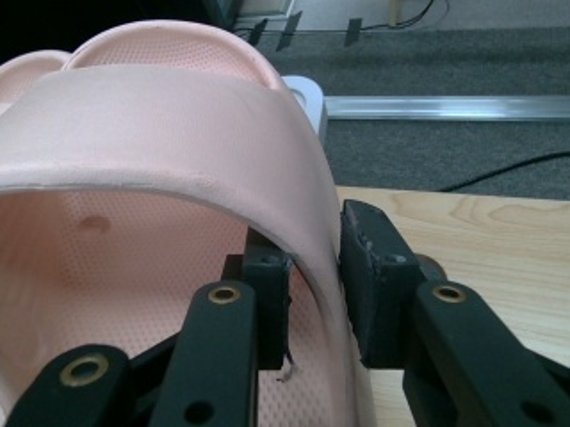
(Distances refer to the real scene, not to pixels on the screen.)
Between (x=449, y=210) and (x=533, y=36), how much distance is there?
1.225 meters

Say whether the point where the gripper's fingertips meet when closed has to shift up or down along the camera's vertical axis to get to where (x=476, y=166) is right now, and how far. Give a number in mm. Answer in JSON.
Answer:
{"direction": "up", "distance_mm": 135}

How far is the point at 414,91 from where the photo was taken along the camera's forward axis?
1224 mm

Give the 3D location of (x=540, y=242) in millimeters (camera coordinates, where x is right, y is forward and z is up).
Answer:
(202, 305, -23)

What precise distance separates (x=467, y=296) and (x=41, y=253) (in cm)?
14.5

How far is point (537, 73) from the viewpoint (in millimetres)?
1149

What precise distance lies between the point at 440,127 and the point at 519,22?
49.5 cm

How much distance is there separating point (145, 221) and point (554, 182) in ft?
3.643

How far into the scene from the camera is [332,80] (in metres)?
1.332

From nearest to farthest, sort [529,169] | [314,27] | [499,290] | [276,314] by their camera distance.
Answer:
[276,314], [499,290], [529,169], [314,27]

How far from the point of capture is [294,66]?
55.65 inches

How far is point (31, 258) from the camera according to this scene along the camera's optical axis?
0.453 ft

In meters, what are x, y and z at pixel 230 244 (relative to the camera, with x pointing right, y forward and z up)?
(-0.024, 0.171, -0.014)

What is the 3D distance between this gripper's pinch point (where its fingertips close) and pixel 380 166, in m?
1.057

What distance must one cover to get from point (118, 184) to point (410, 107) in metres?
1.236

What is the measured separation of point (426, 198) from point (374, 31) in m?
1.252

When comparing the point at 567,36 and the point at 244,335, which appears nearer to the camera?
the point at 244,335

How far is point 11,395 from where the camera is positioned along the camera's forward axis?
11.6cm

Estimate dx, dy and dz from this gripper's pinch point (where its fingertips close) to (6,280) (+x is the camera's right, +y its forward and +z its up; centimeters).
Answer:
(-9.7, 1.0, -1.5)

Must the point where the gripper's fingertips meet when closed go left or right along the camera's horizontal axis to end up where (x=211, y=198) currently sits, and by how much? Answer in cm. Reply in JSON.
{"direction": "left", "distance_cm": 2.2}

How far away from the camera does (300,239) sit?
0.264 ft

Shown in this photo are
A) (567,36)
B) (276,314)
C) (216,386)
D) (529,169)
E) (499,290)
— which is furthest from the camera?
(567,36)

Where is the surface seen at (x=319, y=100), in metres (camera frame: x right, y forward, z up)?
(0.018, 0.203, 0.059)

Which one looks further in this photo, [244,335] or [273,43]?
[273,43]

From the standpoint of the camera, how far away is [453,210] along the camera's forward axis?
335 mm

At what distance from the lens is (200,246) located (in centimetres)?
17.2

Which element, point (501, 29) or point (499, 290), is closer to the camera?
point (499, 290)
